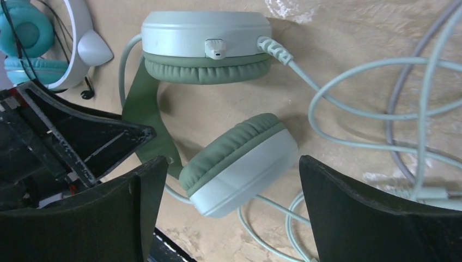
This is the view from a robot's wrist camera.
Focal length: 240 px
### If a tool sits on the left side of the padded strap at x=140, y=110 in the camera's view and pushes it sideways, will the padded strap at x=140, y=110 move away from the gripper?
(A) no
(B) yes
(A) no

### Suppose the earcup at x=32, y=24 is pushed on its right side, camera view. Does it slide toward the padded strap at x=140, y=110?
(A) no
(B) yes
(A) no

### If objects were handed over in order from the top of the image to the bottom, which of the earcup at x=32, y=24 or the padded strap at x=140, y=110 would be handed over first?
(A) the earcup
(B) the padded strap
(A) the earcup

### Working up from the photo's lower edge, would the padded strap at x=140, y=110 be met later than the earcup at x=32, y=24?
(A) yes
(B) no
(B) no

